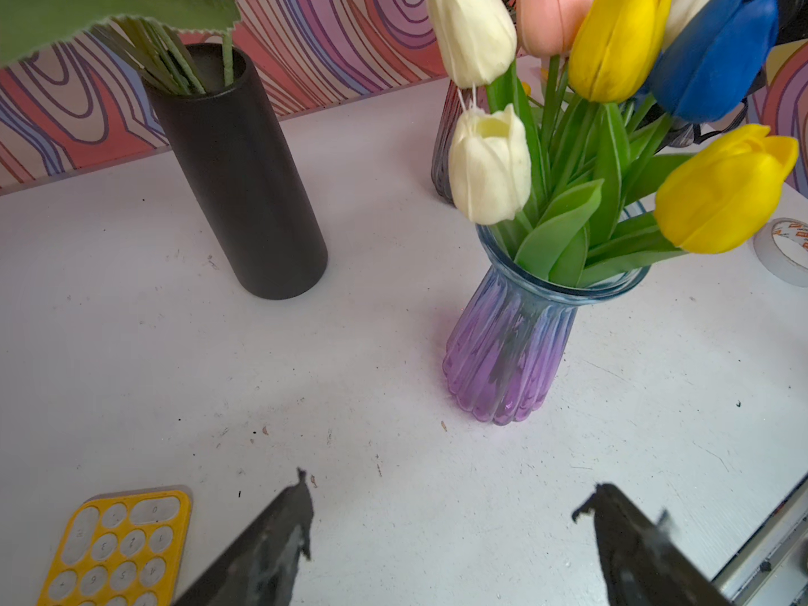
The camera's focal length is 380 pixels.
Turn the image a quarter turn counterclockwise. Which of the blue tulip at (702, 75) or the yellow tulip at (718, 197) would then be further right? the yellow tulip
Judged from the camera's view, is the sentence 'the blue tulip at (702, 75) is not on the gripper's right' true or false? false
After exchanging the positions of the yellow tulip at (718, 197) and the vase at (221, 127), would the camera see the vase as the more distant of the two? no
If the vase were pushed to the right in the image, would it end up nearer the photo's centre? yes
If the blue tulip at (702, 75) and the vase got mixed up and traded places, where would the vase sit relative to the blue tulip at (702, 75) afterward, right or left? right
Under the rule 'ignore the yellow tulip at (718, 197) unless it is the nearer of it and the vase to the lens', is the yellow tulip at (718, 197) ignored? no
